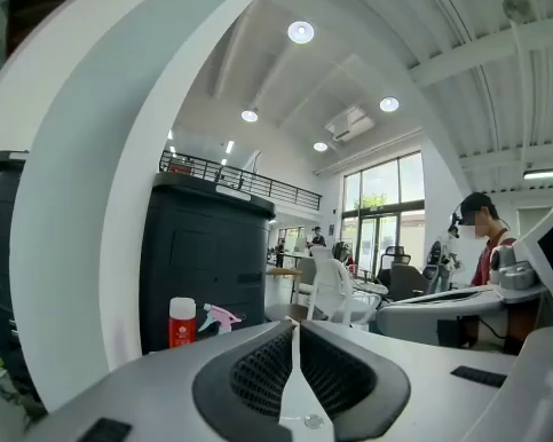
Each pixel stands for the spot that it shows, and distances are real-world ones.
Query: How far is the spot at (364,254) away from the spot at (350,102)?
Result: 5.13 meters
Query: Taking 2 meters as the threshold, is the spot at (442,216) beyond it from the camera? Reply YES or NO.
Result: YES
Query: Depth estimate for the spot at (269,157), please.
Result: 6.61 meters
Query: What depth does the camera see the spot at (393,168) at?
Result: 5.14 meters
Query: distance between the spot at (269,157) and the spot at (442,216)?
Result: 5.99 meters
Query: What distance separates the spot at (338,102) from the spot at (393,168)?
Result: 2.84 meters
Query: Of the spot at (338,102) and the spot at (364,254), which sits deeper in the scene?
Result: the spot at (364,254)
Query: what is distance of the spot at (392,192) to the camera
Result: 5.12 meters
